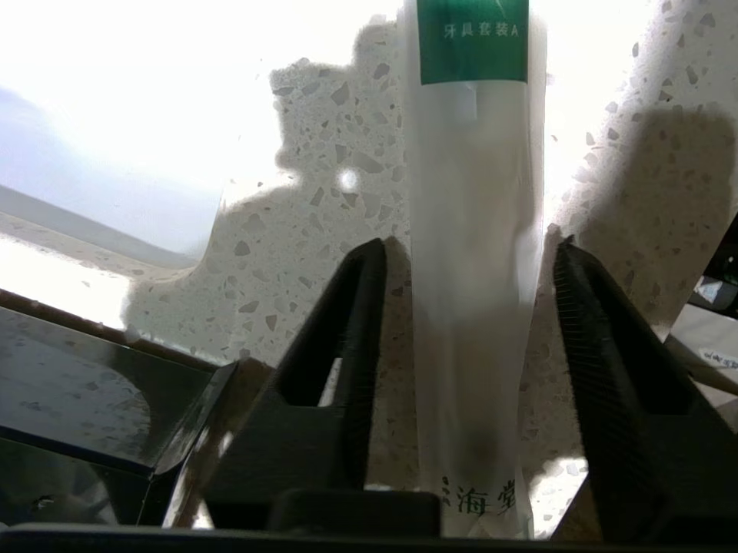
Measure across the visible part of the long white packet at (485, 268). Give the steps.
True size ≈ 3.2 cm
Edges: (411, 269), (538, 268)
Size in the image = sqrt((538 - 411)^2 + (269 - 268)^2) = 127 px
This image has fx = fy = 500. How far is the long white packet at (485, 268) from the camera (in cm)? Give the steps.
Distance from the camera = focal length * true size / size in the image = 500 * 3.2 / 127 = 12.6 cm
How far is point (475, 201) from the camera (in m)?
0.117
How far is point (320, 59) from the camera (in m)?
0.117
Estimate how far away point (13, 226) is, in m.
0.128
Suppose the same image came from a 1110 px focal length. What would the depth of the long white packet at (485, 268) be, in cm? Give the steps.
Distance from the camera = focal length * true size / size in the image = 1110 * 3.2 / 127 = 28.0 cm
